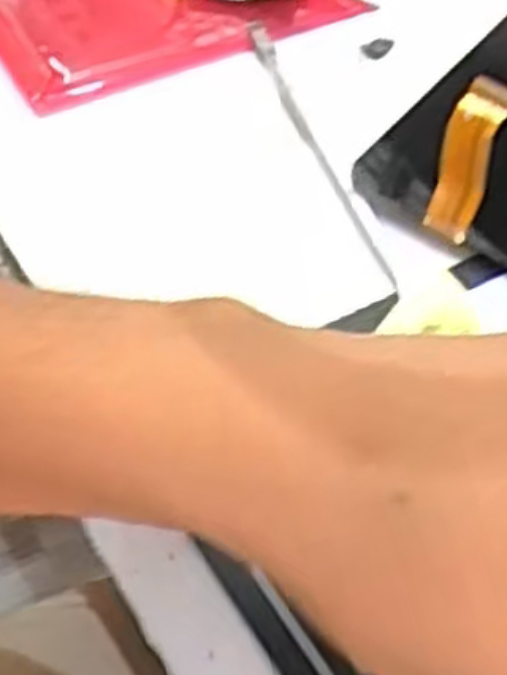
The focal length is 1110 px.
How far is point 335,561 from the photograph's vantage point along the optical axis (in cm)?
19.6

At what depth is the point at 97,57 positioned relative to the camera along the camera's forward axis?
0.412 metres

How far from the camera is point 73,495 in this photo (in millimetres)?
235

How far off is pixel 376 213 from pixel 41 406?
0.180 m

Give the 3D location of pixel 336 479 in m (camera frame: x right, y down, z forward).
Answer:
(0.014, 0.025, 0.196)

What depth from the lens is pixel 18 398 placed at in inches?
9.06

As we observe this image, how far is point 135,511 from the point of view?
22.9 cm

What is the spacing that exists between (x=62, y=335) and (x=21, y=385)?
0.014 metres

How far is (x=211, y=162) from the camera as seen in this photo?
0.782m

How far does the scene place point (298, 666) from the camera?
0.902ft

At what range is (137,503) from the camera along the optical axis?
0.745ft

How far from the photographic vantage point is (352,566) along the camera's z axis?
0.638 feet

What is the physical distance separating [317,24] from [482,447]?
284 mm

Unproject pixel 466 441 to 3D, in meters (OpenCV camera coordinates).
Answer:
(0.035, 0.017, 0.190)

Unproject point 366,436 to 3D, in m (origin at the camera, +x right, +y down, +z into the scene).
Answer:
(0.020, 0.017, 0.198)
